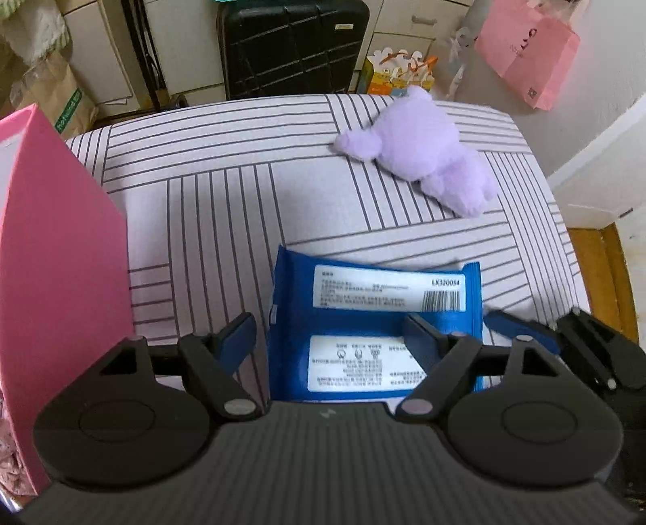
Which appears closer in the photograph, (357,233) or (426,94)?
(357,233)

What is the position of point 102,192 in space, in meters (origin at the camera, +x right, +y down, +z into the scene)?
(-0.124, -0.031, 0.131)

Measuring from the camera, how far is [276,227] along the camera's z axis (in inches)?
7.13

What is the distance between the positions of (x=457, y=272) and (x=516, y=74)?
0.790m

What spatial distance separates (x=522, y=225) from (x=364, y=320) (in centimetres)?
17.4

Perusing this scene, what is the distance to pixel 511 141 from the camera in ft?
0.843

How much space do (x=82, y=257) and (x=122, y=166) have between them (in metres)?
0.104

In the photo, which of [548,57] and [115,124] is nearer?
[115,124]

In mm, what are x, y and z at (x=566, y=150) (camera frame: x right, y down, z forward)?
(640, -262, 580)

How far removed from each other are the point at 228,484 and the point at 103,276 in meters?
0.131

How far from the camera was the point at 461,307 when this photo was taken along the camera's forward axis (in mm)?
162

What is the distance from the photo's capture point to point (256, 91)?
691 millimetres

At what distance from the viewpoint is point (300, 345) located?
0.479ft

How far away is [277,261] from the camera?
15.8cm

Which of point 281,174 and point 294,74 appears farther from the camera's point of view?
point 294,74

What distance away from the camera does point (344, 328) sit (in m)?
0.150

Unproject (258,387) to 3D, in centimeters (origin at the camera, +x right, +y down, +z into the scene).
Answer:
(-3.7, 7.5, 14.9)

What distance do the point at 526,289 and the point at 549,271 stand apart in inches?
1.60

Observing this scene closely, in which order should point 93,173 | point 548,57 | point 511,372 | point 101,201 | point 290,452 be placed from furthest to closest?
point 548,57 > point 93,173 > point 101,201 > point 511,372 > point 290,452

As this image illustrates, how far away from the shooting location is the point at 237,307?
16.1cm

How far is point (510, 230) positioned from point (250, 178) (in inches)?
8.08

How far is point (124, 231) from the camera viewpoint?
0.521ft

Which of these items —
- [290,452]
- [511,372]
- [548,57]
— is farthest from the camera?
[548,57]
